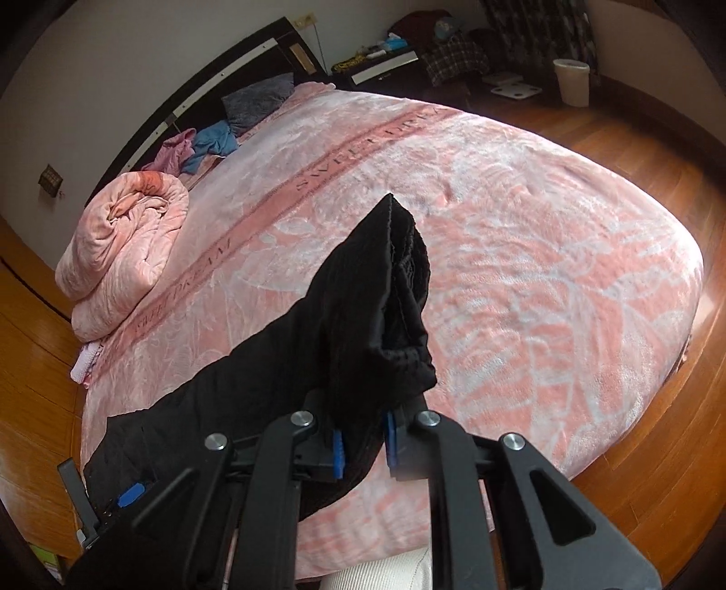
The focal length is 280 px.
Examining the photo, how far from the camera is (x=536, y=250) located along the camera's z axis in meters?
0.222

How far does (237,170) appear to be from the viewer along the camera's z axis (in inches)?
33.10

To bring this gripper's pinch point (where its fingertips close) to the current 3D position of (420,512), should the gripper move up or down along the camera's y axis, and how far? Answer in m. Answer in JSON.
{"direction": "down", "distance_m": 0.112}

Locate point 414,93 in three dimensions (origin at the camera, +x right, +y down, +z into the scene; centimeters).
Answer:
(31.5, -125.8, 135.2)

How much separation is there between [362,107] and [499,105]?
3.673 ft

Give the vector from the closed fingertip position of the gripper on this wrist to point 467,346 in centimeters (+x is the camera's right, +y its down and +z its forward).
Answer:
(8.1, 0.2, 7.8)

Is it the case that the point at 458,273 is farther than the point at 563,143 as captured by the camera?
No

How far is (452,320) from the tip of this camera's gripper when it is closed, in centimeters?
12.4

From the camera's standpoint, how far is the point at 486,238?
0.256 m

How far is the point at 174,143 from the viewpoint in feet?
3.883

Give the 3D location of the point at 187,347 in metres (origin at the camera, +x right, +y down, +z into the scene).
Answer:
(-0.298, 0.084, 0.397)

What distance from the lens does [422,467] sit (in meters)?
0.068

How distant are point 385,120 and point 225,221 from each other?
0.446 metres

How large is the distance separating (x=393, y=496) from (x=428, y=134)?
522mm

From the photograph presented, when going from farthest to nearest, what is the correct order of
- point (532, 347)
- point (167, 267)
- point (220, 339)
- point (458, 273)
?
point (167, 267) > point (220, 339) > point (458, 273) > point (532, 347)

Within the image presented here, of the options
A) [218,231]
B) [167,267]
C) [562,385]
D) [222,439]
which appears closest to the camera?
[222,439]

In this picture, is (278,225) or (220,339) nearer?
(220,339)

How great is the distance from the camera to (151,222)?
2.471ft

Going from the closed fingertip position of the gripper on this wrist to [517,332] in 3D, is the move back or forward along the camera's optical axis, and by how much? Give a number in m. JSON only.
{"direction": "forward", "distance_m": 0.063}

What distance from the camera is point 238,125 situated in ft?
3.892

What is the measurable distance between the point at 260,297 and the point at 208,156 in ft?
4.192

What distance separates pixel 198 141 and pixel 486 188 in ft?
5.071

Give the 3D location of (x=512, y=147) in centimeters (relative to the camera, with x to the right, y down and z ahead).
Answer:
(21.8, -22.0, 32.1)

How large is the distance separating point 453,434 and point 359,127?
0.667m

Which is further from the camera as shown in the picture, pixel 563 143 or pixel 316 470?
pixel 563 143

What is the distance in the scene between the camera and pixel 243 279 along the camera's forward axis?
16.10 inches

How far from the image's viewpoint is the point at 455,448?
65 mm
